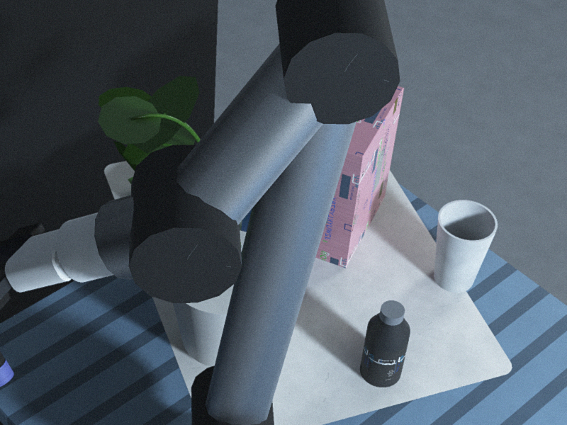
**Depth reading at the bottle at pixel <385, 346>? Use feet.**
Approximately 4.8 ft.

**From where the camera stands, is the point at <521, 133> or the cup at pixel <458, 253> closer?**
the cup at pixel <458, 253>

**Which is closer to the camera if you compare the point at <475, 274> and the point at <316, 115>?**
The point at <316, 115>, by the look of it.

**Give the 3D distance separating the point at <284, 99> and the cup at pixel <458, 253>. Use feet.**
That's roughly 2.3 ft.

**Give the depth of the point at <284, 99> relative to the camera. Use feet.**
3.1 ft.

**In terms of depth, which comes first from the camera: the point at <512, 115> or the point at <266, 131>?**
That's the point at <266, 131>.

**Give me the depth of the point at <363, 361>. Use feet.**
Its depth is about 5.0 ft.

